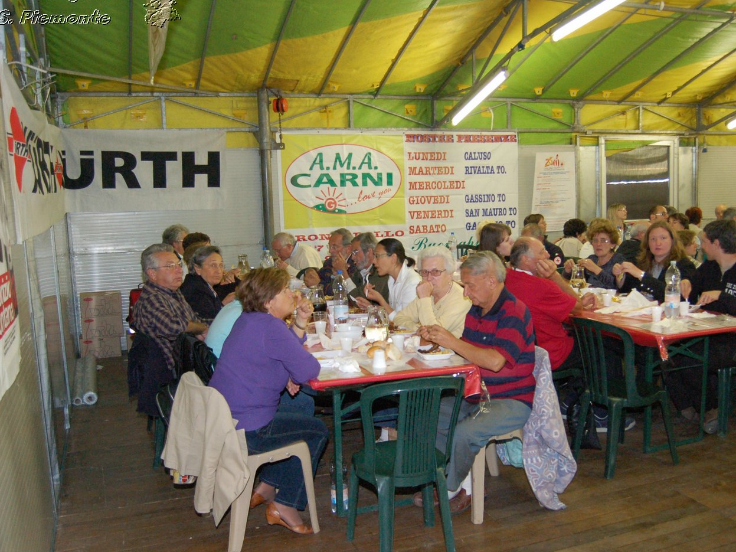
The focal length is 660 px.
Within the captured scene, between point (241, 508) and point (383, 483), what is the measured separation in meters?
0.85

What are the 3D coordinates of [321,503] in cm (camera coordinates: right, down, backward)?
(-29, 143, -413)

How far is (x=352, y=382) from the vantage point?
351cm

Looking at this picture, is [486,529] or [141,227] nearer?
[486,529]

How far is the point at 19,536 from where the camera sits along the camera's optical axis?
2.67 m

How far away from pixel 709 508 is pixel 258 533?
102 inches

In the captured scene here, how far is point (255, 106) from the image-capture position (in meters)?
9.48

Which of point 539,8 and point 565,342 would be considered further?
point 539,8

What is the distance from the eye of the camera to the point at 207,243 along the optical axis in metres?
6.91

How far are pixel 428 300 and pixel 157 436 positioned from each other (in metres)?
2.20

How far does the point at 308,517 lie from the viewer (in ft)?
12.8

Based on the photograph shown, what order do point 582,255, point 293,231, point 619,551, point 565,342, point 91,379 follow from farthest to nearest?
point 293,231, point 582,255, point 91,379, point 565,342, point 619,551

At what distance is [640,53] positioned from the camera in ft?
31.9

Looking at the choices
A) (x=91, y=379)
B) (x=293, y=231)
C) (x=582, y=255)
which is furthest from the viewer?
(x=293, y=231)

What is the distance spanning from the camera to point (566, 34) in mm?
7737

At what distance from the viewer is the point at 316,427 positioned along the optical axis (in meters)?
3.81

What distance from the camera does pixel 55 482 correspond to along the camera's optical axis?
4256 mm

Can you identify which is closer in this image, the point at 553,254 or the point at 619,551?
the point at 619,551

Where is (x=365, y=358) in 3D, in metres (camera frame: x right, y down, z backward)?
(-0.02, 0.49, -3.94)

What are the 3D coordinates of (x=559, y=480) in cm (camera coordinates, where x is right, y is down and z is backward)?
(115, 123, -387)

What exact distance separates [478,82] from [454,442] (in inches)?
261

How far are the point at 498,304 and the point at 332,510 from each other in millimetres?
1607

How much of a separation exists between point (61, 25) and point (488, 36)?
5162 millimetres
